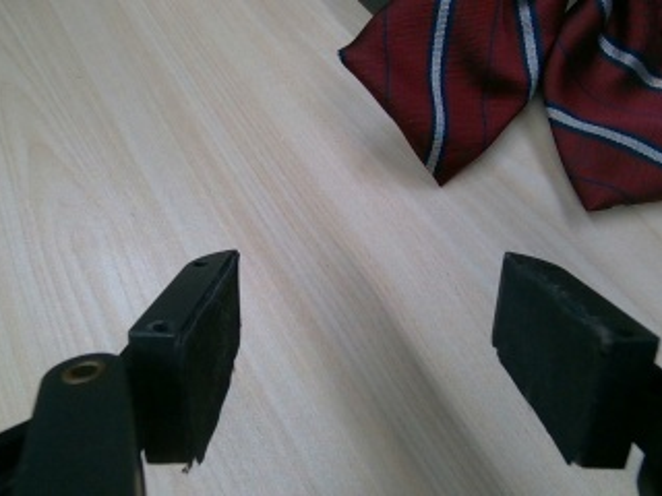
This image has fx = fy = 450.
From the lens, pixel (280, 377) is about 6.2 in away.
Between pixel (410, 236) and pixel (129, 91), the more distant from the lens is pixel (129, 91).
Pixel (598, 56) lies at roughly 6.7 in from the camera.
The z-distance from the camera to pixel (454, 122) is 6.3 in.
Pixel (594, 46) appears at a camera distance of 6.7 in.
Seen from the camera, pixel (338, 98) lies at a depth of 7.5 in.
Pixel (129, 91) lies at a distance from pixel (598, 56) of about 7.7 in.
